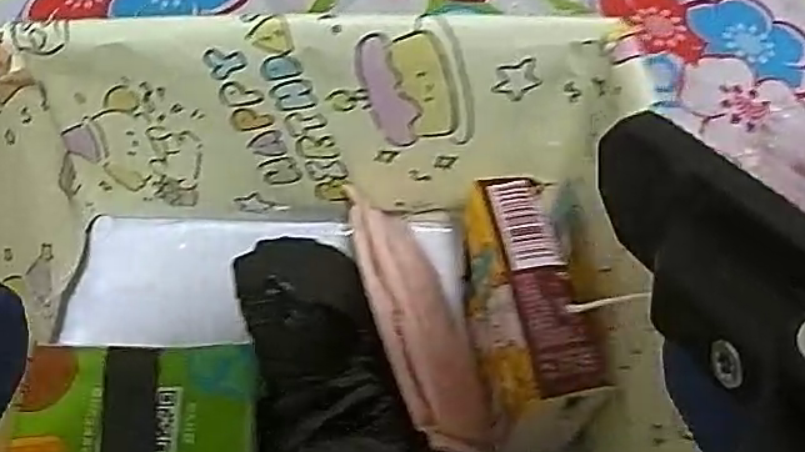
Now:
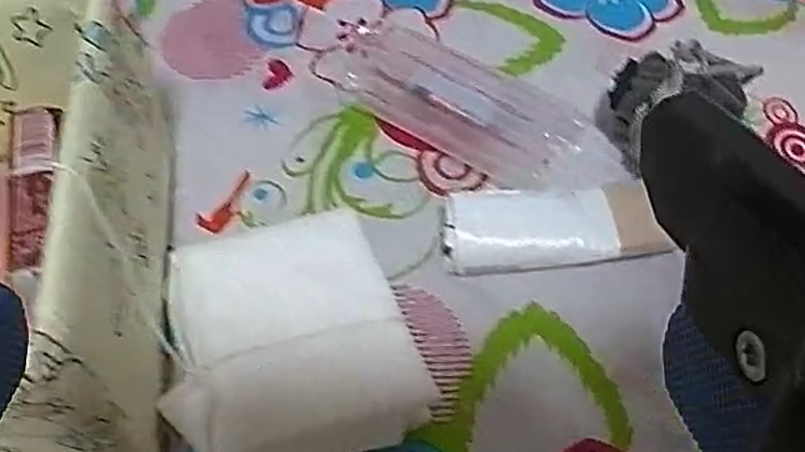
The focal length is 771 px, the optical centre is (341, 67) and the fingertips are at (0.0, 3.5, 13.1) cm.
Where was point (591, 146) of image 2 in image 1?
out of view
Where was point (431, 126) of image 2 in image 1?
out of view
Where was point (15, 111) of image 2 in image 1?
[476, 175]
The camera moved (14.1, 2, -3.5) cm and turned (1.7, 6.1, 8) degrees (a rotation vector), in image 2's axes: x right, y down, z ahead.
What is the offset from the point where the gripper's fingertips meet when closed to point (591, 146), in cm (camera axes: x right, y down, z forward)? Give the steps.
Same point in image 1: out of view, so can't triangulate
Depth by eye ~ 30.9 cm
Right of the camera ~ 10.5 cm
Down from the camera ~ 3.3 cm
From the fingertips = (right, down, depth) - fingertips = (10.5, 3.3, 30.9) - (0.0, 3.5, 13.1) = (10.5, -0.2, 17.8) cm
Between the fingers? no
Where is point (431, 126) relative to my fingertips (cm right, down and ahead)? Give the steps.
Same point in image 1: out of view, so can't triangulate
Depth by eye ~ 31.5 cm
Right of the camera = (x - centre x) * depth / focal length = (431 - 341) * 31.5 / 771 = 3.7 cm
Down from the camera = (y - centre y) * depth / focal length = (126 - 67) * 31.5 / 771 = 2.4 cm
From the fingertips = (right, down, depth) - fingertips = (3.7, 2.4, 31.5) - (0.0, 3.5, 13.1) = (3.7, -1.1, 18.4) cm
Between the fingers? no
